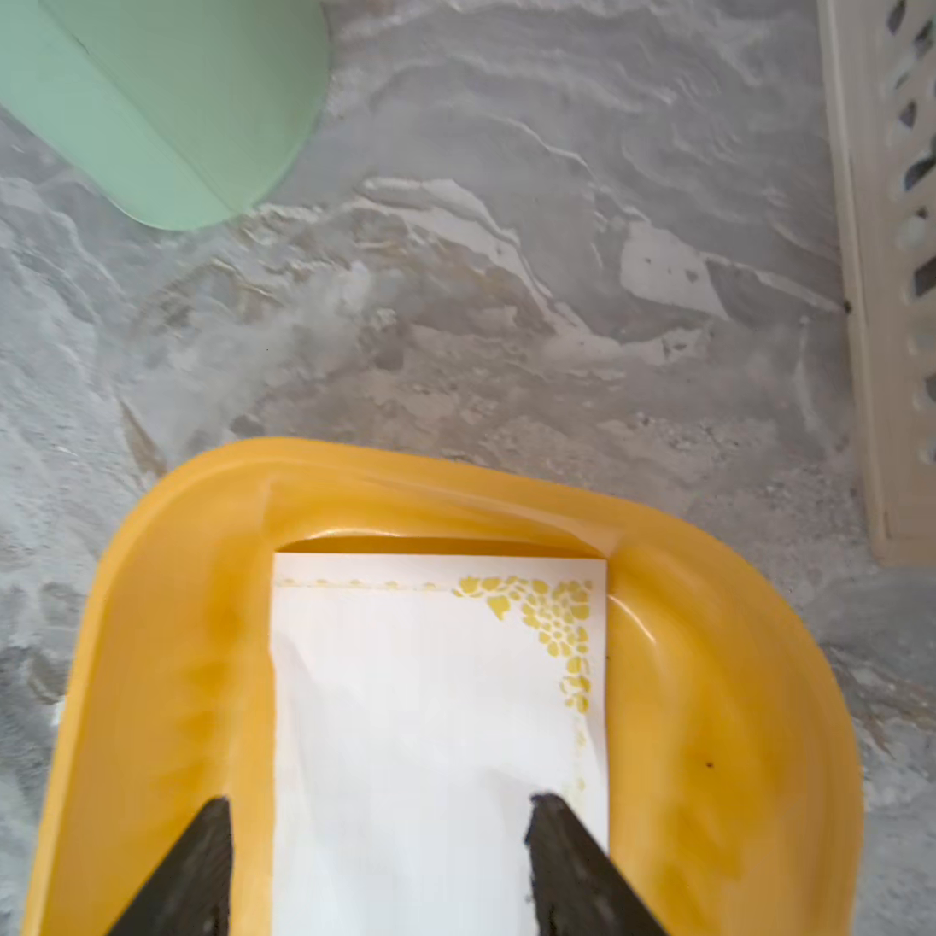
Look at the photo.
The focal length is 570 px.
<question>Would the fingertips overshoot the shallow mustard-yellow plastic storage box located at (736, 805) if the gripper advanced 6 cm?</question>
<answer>yes</answer>
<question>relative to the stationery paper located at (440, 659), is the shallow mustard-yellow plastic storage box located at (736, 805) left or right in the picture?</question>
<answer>right</answer>
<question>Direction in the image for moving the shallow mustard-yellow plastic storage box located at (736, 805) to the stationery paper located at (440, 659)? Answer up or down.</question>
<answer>up</answer>
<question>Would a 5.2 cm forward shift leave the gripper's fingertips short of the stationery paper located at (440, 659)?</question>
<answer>yes</answer>
